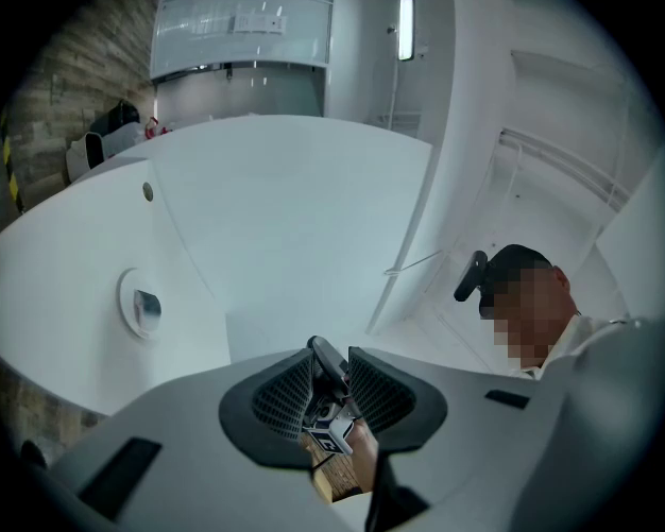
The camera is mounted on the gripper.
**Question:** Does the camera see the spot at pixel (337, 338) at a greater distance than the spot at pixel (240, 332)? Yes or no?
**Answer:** yes

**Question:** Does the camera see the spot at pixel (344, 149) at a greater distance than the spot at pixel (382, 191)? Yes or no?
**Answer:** no

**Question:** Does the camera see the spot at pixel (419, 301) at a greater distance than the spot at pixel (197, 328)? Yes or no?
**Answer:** yes

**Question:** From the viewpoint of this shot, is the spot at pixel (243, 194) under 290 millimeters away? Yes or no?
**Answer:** no

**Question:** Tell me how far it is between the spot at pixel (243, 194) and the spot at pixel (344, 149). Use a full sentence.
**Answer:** The spot at pixel (243, 194) and the spot at pixel (344, 149) sit about 476 millimeters from each other.

